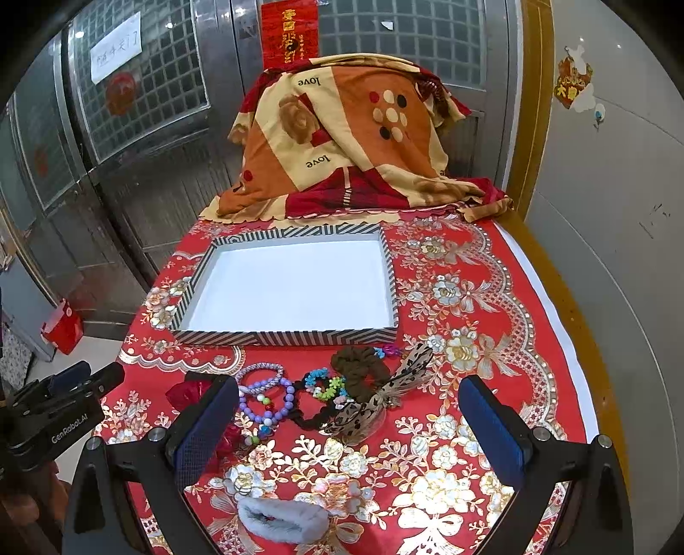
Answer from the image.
**Question:** Could you figure out which of point (259, 188) and the leopard bow at (381, 401) is farther away?
[A] point (259, 188) [B] the leopard bow at (381, 401)
**Answer:** A

**Question:** what depth is the pale fluffy scrunchie at (282, 519) at
[A] 17.4 cm [B] 26.6 cm [C] 11.3 cm [D] 40.7 cm
**Answer:** A

**Question:** For the log: distance between the brown scrunchie at (359, 367) and the leopard bow at (381, 401)?
[A] 4.5 cm [B] 2.1 cm [C] 9.9 cm
**Answer:** A

**Question:** The brown scrunchie at (359, 367) nearer to the lens than point (532, 282)?
[A] Yes [B] No
**Answer:** A

**Question:** How far is the pale fluffy scrunchie at (282, 519) away from point (259, 188)?
[A] 64.6 cm [B] 45.0 cm
**Answer:** A

**Question:** What's the camera depth reading for point (155, 277)?
[A] 114.6 cm [B] 59.9 cm
**Answer:** A

**Question:** Of the two, point (134, 222) and point (415, 485), which is closest to the camera?
[A] point (415, 485) [B] point (134, 222)
**Answer:** A

